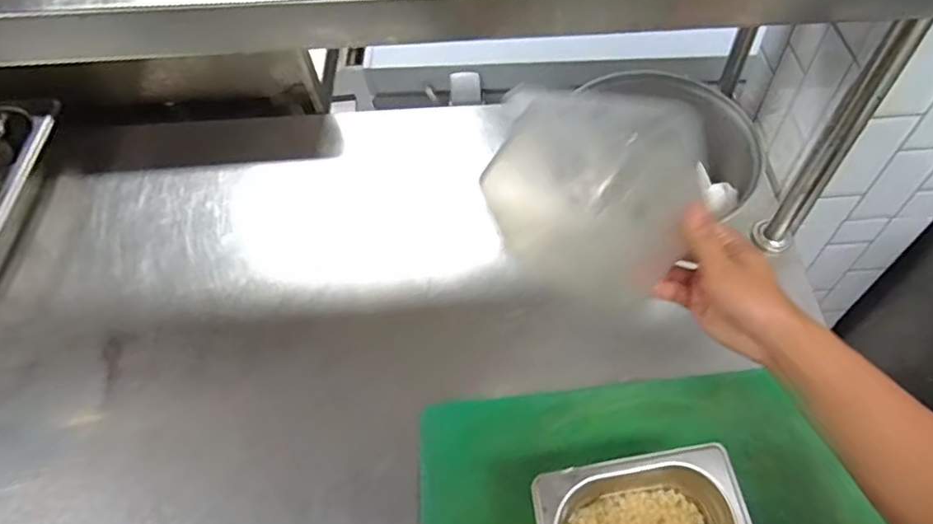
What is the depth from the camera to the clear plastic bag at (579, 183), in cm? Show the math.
Opposite edges: (479, 185), (706, 185)
True span parallel to the image plane ≈ 17.3 cm
Apparent span = 706 - 479 = 227 px
Focal length ≈ 580 px
Depth = focal length * true span / apparent span = 580 * 17.3 / 227 = 44.2 cm
